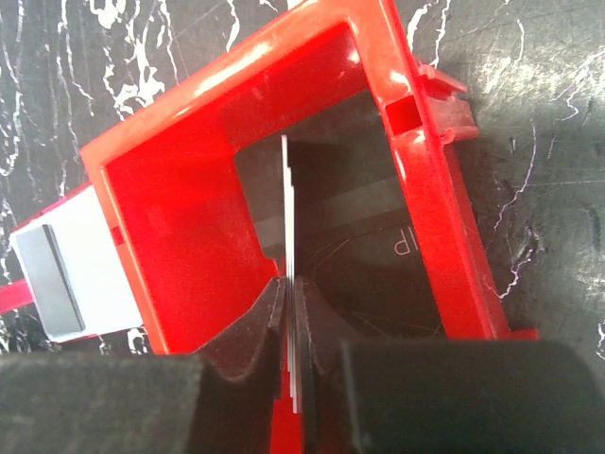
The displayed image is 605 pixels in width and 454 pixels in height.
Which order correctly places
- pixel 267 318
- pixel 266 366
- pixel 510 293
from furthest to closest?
pixel 510 293 → pixel 267 318 → pixel 266 366

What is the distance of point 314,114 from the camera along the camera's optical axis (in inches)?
6.93

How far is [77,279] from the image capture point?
29.5 centimetres

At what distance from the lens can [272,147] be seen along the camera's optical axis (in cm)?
18.8

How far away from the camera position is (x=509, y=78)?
0.146 meters

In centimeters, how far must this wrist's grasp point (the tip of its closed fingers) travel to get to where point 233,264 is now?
4.4

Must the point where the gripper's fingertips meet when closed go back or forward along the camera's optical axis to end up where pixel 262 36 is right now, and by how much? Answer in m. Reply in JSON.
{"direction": "back", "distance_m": 0.046}

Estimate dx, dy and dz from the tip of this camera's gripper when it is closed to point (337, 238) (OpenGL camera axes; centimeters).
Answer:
(2.0, 1.5, -3.2)

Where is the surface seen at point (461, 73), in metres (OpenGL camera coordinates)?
(0.059, 0.057, -0.153)

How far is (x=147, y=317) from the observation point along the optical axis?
149 millimetres

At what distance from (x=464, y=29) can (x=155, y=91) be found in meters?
0.164

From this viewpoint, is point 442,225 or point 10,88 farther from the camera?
point 10,88

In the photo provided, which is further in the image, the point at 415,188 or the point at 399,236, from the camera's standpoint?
the point at 399,236

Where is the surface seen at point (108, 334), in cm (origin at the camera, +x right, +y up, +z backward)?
(-14.7, -8.1, -30.6)

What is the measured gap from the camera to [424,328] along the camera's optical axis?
6.67 inches

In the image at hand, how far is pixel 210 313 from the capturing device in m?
0.167

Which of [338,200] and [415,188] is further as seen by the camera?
[338,200]

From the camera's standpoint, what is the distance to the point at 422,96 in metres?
0.090

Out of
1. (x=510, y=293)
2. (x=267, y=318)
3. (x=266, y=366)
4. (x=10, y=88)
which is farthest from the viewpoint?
(x=10, y=88)

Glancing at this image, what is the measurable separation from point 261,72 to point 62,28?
0.225 m

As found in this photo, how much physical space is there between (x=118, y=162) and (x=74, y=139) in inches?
6.49

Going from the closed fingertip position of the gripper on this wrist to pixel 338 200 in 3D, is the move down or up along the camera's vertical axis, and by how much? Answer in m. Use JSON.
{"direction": "up", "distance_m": 0.032}

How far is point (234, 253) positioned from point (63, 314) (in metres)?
0.208

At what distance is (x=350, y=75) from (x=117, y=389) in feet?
0.412

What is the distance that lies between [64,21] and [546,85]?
27.4 cm

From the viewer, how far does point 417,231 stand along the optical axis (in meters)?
0.093

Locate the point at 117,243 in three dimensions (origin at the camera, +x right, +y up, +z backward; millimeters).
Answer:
(-68, -6, -148)
